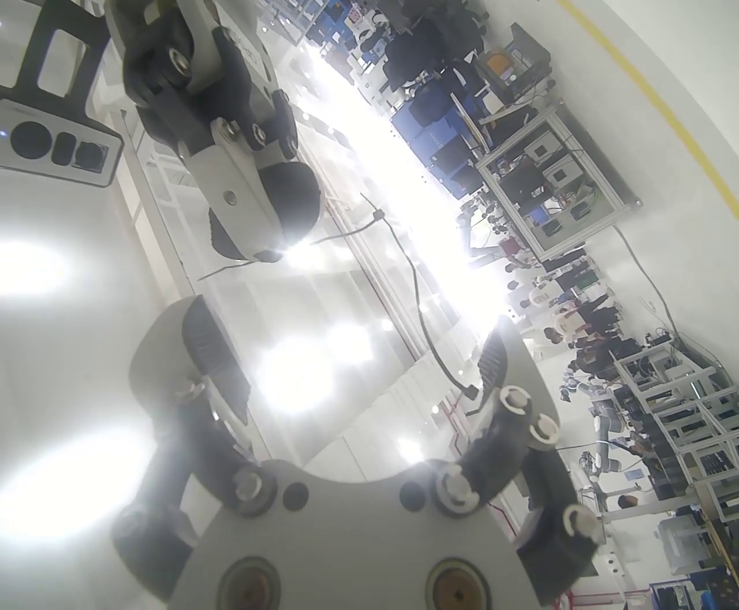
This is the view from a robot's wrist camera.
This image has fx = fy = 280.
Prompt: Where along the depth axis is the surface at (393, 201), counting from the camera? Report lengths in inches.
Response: 253 inches

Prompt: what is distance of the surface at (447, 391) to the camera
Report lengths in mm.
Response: 4974 millimetres

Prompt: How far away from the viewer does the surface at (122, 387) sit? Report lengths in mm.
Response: 1976 millimetres

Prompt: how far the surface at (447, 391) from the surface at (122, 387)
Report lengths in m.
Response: 4.61 metres

